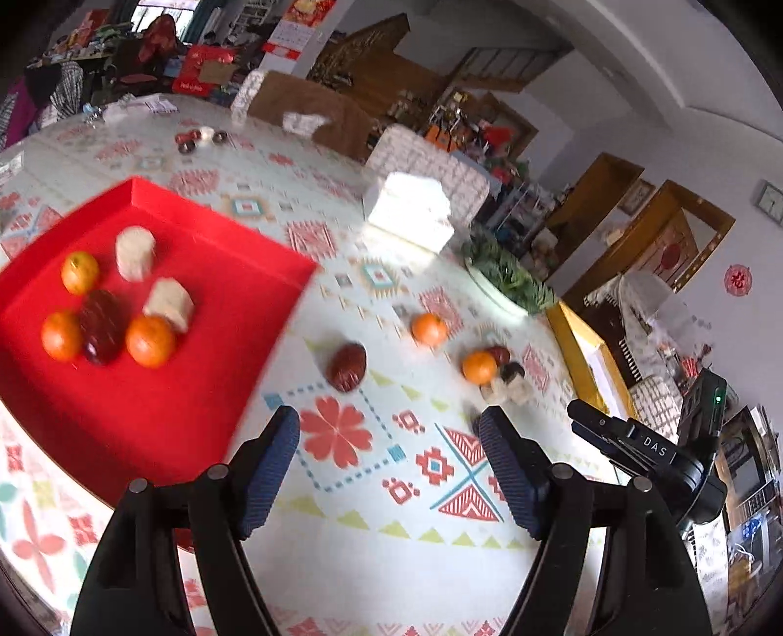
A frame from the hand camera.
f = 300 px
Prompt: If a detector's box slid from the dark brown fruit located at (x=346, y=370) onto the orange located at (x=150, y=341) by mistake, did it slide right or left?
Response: Left.

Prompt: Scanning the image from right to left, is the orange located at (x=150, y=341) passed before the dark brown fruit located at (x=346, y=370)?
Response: No.

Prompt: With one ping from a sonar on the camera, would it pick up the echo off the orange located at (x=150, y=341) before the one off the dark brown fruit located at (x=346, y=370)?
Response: Yes.

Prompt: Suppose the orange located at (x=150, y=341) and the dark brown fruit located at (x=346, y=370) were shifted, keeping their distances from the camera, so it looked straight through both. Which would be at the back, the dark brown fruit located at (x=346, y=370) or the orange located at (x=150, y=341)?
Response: The dark brown fruit.

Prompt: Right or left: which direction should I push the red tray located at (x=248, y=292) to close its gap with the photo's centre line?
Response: Right.

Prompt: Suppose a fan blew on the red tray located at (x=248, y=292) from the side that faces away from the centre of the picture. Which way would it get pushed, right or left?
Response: Right.

